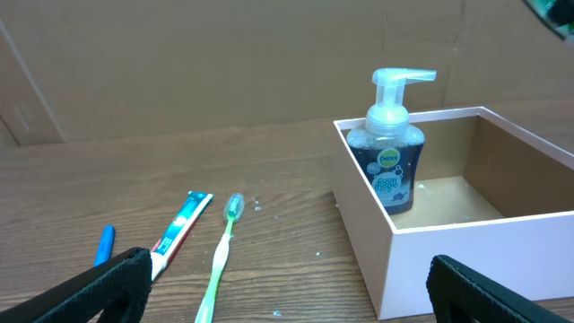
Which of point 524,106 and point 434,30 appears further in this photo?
point 524,106

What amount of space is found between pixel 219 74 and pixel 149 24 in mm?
144

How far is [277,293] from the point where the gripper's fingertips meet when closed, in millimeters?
197

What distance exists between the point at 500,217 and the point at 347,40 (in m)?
0.385

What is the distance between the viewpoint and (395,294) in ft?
0.752

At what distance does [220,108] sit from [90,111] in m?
0.261

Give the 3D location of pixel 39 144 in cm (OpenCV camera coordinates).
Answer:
(-53.1, -3.9, 61.3)

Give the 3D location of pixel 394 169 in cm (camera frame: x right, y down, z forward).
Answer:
(11.4, 0.7, 31.5)

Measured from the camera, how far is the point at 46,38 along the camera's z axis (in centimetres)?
51.0

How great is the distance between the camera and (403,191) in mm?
334

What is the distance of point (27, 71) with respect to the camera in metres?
0.537

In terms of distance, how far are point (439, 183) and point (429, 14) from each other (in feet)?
1.098

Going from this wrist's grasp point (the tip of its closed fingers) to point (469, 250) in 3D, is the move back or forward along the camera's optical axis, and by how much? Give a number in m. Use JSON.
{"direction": "forward", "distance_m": 0.108}

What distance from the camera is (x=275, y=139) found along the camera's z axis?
1.806 feet

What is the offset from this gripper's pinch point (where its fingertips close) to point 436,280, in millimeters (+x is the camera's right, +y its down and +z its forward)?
(47, 3, -5)

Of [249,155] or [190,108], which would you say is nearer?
[249,155]

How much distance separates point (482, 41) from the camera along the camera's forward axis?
56.3cm

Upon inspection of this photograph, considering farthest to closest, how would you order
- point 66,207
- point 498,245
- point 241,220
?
point 66,207
point 241,220
point 498,245

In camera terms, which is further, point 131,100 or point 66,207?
point 131,100

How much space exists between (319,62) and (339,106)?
10.2 cm

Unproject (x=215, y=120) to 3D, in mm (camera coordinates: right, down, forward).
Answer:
(-152, -87, 609)

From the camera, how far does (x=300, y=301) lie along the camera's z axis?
0.262m

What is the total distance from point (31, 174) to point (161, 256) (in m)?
0.386

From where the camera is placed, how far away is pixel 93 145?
1.924ft

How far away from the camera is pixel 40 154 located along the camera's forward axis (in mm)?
567

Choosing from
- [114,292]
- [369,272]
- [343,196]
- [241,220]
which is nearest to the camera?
[114,292]

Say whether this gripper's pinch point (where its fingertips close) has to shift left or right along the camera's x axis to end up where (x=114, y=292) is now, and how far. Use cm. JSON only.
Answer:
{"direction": "left", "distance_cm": 4.5}
